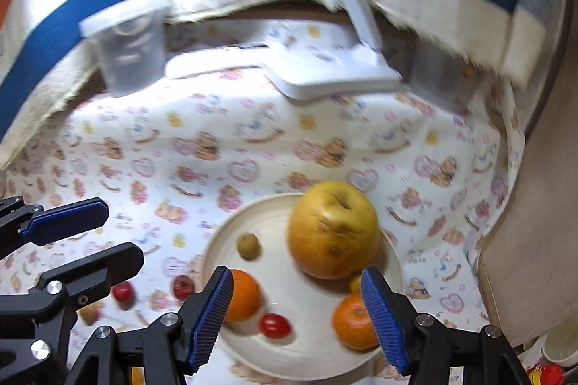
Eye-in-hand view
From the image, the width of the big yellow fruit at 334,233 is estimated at 8 cm.
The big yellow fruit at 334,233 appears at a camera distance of 19 cm.
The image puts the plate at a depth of 19 cm.
